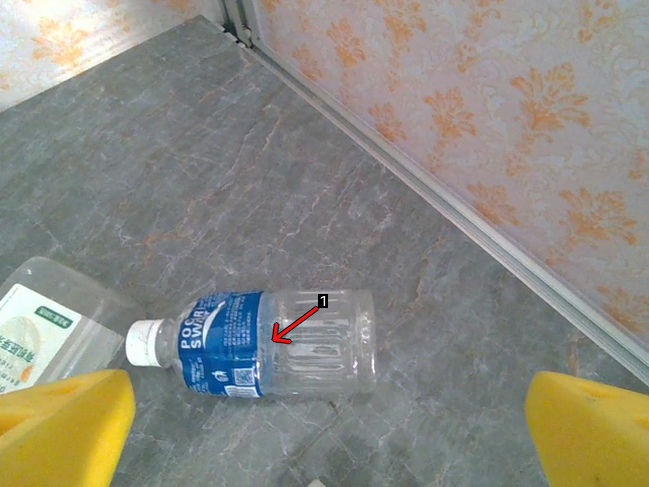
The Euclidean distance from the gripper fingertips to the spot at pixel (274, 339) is six inches.
